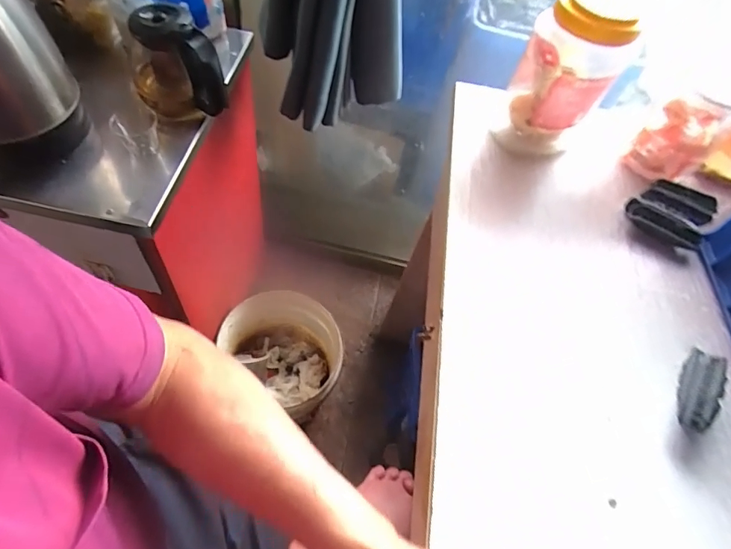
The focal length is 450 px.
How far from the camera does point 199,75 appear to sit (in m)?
0.558

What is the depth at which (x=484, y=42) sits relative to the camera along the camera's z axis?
1049 millimetres

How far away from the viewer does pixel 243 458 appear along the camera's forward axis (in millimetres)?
307

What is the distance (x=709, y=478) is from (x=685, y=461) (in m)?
0.019

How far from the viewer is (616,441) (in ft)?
1.297

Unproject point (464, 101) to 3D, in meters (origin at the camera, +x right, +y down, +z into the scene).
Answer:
(0.127, -0.226, 0.585)

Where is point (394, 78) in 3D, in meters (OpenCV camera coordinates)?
(0.042, -0.296, 0.666)

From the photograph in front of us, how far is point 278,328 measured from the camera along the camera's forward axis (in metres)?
1.077

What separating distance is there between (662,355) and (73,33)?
889 mm

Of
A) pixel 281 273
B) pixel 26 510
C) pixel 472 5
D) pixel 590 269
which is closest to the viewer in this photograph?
pixel 26 510

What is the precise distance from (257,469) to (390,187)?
1138mm

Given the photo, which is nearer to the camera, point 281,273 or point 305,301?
point 305,301

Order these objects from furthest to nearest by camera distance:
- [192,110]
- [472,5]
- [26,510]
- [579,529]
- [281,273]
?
[281,273] → [472,5] → [192,110] → [579,529] → [26,510]

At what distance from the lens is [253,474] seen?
304mm

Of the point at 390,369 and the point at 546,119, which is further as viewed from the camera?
the point at 390,369

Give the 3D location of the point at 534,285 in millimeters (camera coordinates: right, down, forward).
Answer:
(168, 10, 469)

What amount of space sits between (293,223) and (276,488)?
51.56 inches

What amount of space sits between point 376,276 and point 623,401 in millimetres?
963

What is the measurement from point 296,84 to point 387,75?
0.138m

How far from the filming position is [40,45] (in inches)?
18.73

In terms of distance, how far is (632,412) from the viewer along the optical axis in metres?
0.409

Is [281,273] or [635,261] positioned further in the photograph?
[281,273]

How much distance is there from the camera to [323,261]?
4.571 ft
